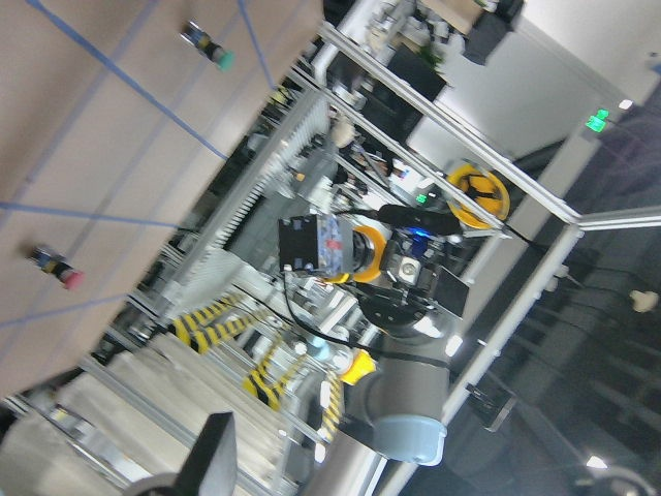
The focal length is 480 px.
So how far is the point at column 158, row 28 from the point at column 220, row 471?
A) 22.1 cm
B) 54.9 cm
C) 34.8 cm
B
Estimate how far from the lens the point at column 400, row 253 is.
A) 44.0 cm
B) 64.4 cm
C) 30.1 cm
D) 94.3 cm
A
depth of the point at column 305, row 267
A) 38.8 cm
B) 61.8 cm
A
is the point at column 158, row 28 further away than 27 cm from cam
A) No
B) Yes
B
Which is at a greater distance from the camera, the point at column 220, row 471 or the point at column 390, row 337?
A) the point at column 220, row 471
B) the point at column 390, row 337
B
